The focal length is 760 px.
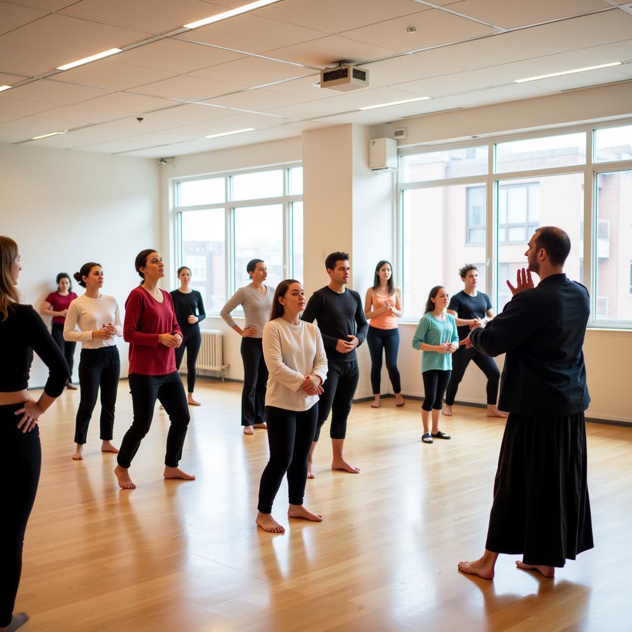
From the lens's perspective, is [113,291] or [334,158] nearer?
[334,158]

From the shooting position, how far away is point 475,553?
409cm

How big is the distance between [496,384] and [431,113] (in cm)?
319

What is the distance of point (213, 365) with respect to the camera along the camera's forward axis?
11.4m

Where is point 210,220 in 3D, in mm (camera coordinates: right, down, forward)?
(-1653, -1498, 11898)

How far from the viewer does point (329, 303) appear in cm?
545

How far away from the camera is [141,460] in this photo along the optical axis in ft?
20.6

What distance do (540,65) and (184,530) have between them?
15.8 ft

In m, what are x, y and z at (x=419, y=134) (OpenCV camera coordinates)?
(1.22, -2.14, 8.99)

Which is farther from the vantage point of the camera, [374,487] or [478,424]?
[478,424]

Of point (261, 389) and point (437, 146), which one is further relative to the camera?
point (437, 146)

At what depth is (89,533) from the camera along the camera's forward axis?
4473 millimetres

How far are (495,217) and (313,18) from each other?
166 inches

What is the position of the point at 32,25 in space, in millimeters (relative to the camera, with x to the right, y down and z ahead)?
(-1974, -2021, 5305)

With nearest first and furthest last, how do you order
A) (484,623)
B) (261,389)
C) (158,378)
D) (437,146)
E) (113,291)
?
(484,623) < (158,378) < (261,389) < (437,146) < (113,291)

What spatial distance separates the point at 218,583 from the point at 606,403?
5315 mm

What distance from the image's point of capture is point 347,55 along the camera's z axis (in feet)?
20.1

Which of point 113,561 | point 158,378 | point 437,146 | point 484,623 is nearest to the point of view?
point 484,623

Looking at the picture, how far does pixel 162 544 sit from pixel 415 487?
1.97 metres

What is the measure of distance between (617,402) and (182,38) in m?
5.36

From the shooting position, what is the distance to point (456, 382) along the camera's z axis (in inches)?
332

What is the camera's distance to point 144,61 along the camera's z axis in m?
6.26

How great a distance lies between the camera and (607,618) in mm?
3285
